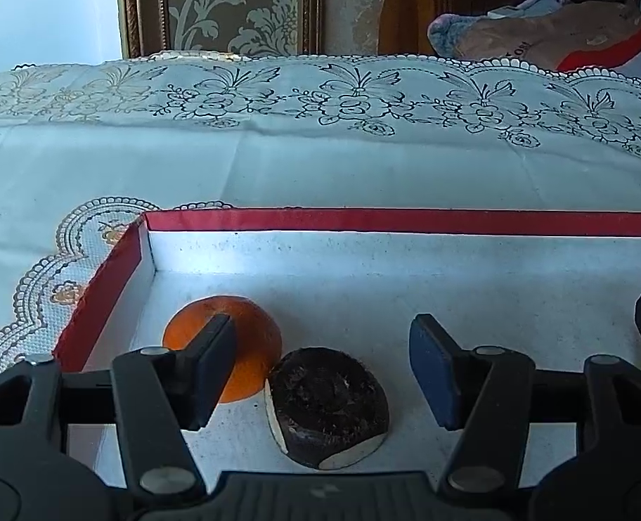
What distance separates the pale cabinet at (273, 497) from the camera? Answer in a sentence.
I'd need a view that shows the pale cabinet, and this one doesn't.

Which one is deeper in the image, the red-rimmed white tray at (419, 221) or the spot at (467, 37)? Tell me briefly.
The spot at (467, 37).

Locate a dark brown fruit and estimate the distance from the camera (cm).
(329, 406), 17cm

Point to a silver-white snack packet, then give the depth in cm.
I don't see any silver-white snack packet in this image.

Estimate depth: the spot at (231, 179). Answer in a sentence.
That's 33cm.

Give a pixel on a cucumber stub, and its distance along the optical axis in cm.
There isn't a cucumber stub in this view.

